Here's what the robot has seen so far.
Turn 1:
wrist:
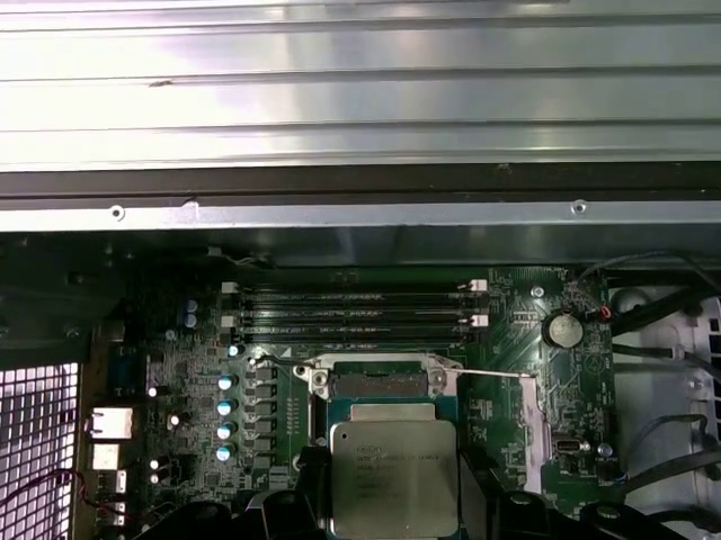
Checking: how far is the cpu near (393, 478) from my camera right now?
approximately 150 mm
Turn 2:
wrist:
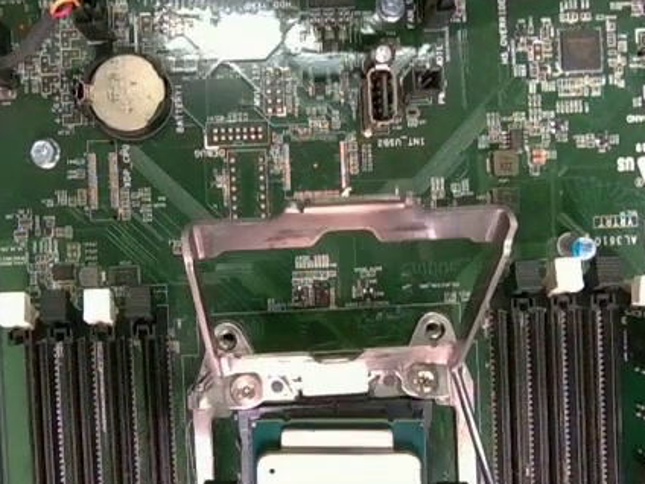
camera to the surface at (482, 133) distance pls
approximately 167 mm
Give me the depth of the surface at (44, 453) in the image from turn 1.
approximately 216 mm
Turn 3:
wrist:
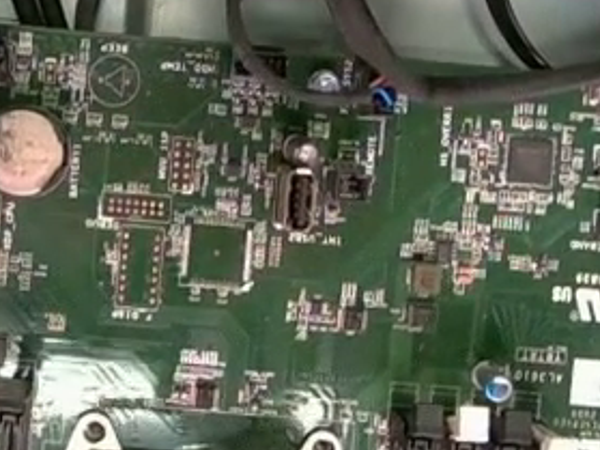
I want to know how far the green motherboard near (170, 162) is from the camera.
approximately 203 mm
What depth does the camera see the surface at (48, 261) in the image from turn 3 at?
approximately 201 mm
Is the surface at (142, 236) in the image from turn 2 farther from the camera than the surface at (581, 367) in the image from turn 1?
nope
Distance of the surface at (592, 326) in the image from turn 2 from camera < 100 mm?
nope
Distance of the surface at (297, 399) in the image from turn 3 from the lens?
approximately 215 mm
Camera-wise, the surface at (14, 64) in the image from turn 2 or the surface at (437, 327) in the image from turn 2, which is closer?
the surface at (14, 64) in the image from turn 2
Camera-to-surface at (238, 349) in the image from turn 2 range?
approximately 160 mm
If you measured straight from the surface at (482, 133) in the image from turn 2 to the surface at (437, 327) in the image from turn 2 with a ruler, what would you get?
approximately 54 mm
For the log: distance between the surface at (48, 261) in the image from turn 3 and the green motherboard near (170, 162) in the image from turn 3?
approximately 38 mm
